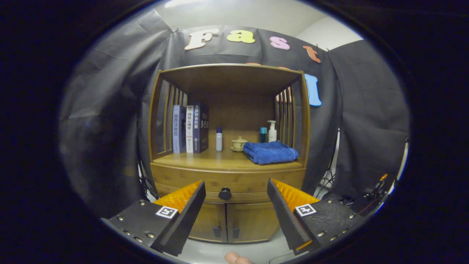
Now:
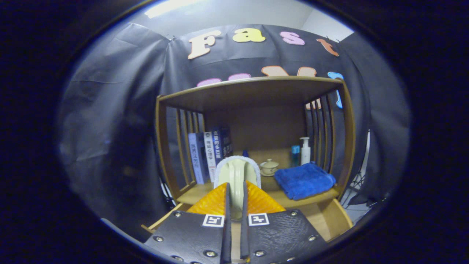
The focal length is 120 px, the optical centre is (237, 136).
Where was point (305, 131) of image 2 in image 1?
[273, 118]
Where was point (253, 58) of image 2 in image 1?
[239, 55]
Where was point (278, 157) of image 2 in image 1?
[248, 137]
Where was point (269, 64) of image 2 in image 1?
[251, 61]
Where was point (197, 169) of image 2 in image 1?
[175, 138]
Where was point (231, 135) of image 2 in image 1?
[209, 114]
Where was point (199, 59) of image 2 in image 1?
[193, 51]
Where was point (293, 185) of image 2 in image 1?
[258, 150]
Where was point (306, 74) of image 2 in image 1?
hidden
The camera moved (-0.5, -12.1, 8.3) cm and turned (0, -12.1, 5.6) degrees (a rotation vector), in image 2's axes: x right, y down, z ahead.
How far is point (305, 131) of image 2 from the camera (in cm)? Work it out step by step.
Match in image 1: (273, 118)
Lens distortion: too large to triangulate
Depth by eye ≈ 54.2 cm
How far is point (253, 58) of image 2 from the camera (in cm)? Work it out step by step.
Match in image 1: (239, 55)
Lens distortion: too large to triangulate
Depth by eye ≈ 53.5 cm
